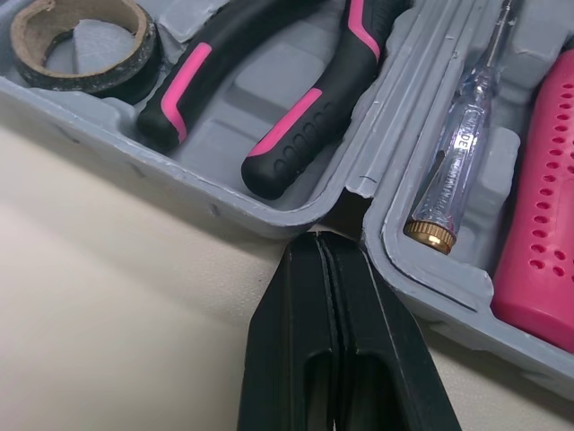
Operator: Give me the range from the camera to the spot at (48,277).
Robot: 8.7 cm.
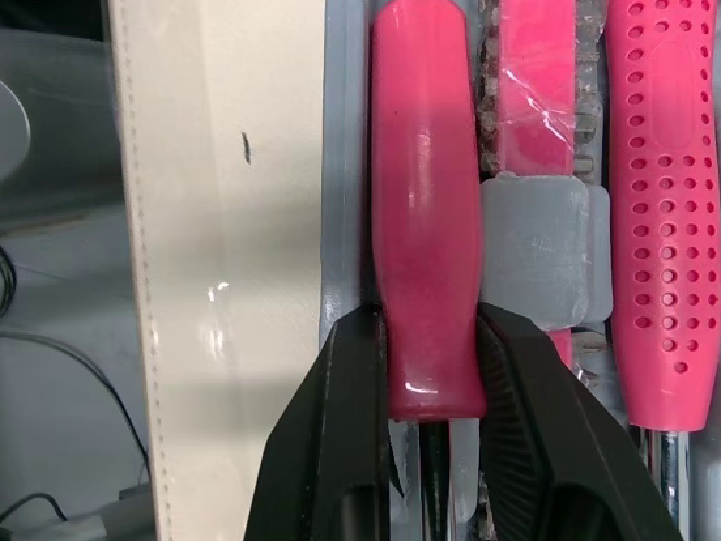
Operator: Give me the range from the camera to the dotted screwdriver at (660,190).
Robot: 9.8 cm.
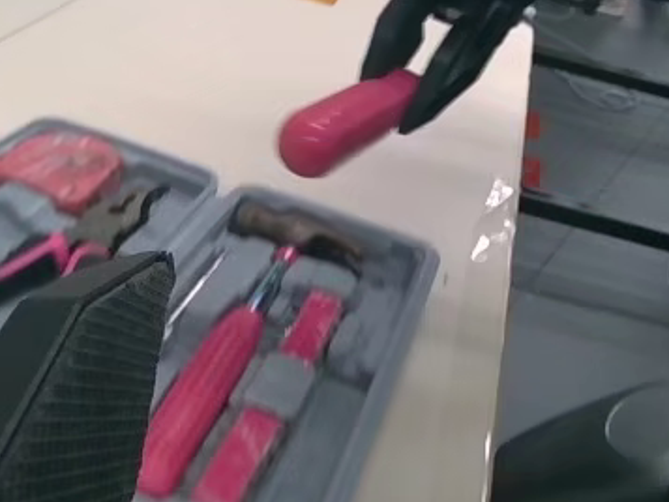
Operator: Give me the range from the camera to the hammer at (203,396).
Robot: 28.1 cm.
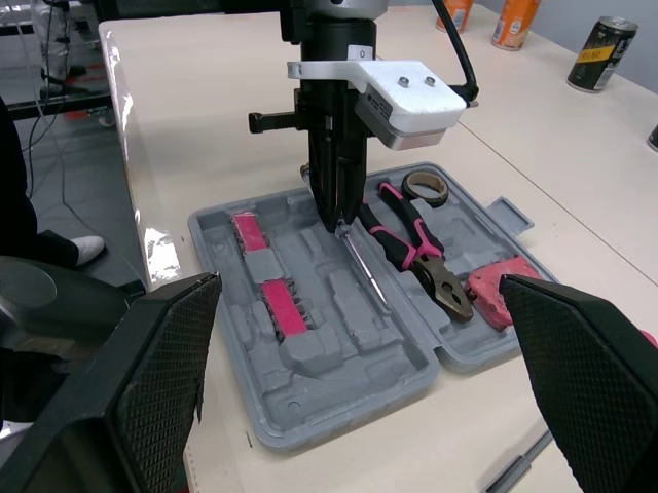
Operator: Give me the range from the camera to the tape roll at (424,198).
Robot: 37.0 cm.
